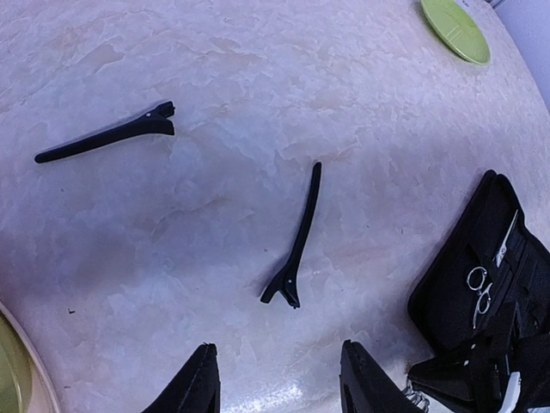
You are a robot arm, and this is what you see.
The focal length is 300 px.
distance camera pixel 95,93
[A] 4.0 centimeters
[B] 20.3 centimeters
[C] 11.8 centimeters
[D] 6.8 centimeters
Answer: B
Which has the larger depth value, pixel 396,282 or pixel 144,189?
[A] pixel 396,282
[B] pixel 144,189
Answer: A
Tell me how far into the scene pixel 82,181 sits, measured from the camera.
[A] 19.0 centimeters
[B] 10.5 centimeters
Answer: A
Depth to pixel 65,333, please.
[A] 32.8 centimeters
[B] 16.5 centimeters
[C] 65.3 centimeters
[D] 8.3 centimeters
Answer: B
Compute the depth difference, pixel 500,85 minus pixel 337,12.
[A] 4.1 centimeters
[B] 17.7 centimeters
[C] 8.5 centimeters
Answer: C
Estimate, in the real 3D scene, the distance from pixel 396,282 to pixel 337,12.
[A] 17.9 centimeters
[B] 29.5 centimeters
[C] 6.6 centimeters
[D] 10.9 centimeters
Answer: B
If you stretched a string from pixel 500,85 straight to pixel 82,181, how long would it be?
[A] 57.7 centimeters
[B] 195.5 centimeters
[C] 86.7 centimeters
[D] 130.2 centimeters
Answer: A
Distance from pixel 65,333 to pixel 95,93?
[A] 18.4 centimeters
[B] 36.0 centimeters
Answer: A
